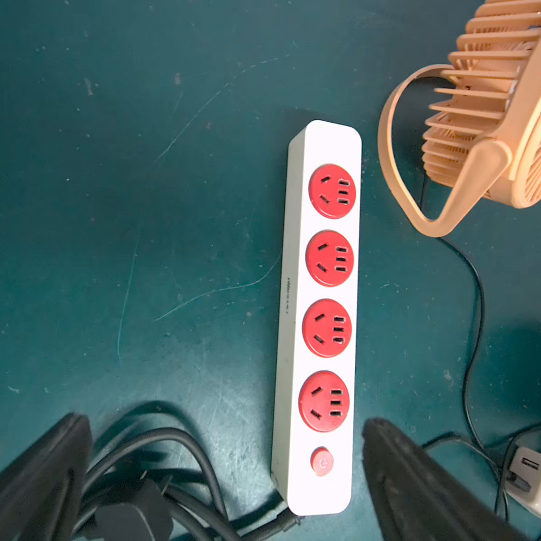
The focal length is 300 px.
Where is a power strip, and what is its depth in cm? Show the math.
Location: (314, 401)
Opposite edges: (279, 317), (355, 319)
Size in pixels = √((355 − 279)² + (319 − 317)²) = 76 px
Physical size ≈ 5.1 cm
Depth = focal length × physical size ÷ size in pixels = 300 × 5.1 ÷ 76 = 20.1 cm
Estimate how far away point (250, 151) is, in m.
0.229
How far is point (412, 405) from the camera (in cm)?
24.3
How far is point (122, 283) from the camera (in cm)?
20.2
